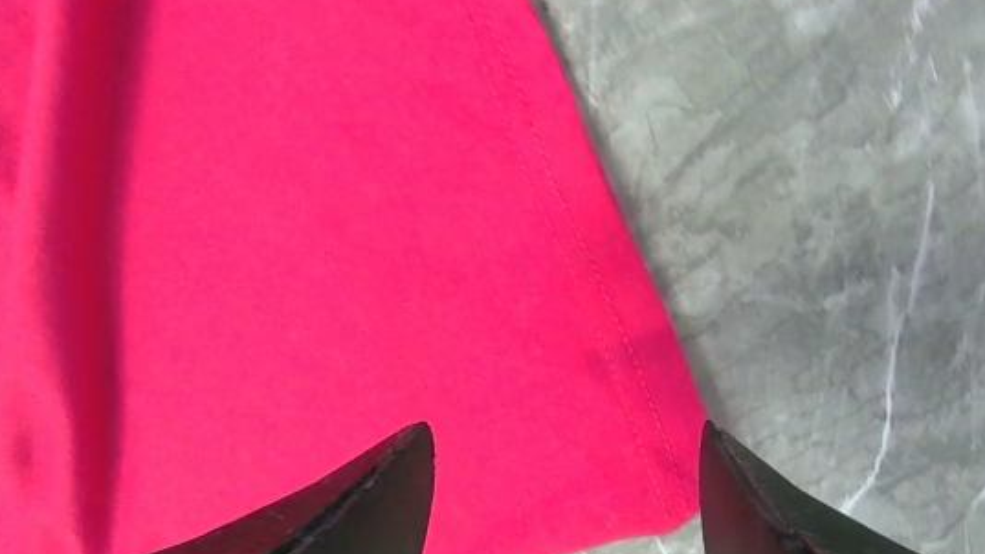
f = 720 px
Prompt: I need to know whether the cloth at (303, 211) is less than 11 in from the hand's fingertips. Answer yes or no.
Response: yes

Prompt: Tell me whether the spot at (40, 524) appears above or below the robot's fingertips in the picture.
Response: below

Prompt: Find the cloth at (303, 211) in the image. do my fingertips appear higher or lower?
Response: lower

